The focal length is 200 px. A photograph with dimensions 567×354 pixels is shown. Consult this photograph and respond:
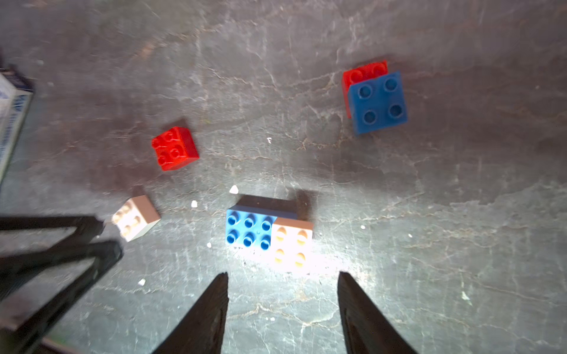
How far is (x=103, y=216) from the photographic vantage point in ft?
0.785

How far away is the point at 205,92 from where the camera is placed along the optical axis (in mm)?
201

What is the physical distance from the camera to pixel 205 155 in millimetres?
206

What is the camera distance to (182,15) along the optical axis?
20.0cm

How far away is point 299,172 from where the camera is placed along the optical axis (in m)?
0.187

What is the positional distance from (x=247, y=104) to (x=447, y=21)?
17.4 centimetres

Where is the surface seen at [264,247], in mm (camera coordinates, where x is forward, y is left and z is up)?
(174, 14, -60)

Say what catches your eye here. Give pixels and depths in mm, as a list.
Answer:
- long blue brick (248, 233): 180 mm

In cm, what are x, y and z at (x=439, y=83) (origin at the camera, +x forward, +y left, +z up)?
(15.9, -12.8, 6.7)

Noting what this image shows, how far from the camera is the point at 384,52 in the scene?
166mm

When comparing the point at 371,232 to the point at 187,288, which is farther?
the point at 187,288

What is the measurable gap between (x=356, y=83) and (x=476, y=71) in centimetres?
9.5

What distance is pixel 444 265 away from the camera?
167 millimetres

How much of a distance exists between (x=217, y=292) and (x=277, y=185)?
0.395ft

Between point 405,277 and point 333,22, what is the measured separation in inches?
8.53

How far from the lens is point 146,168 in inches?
8.75

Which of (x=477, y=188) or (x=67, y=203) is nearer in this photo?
(x=477, y=188)

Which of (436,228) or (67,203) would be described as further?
(67,203)
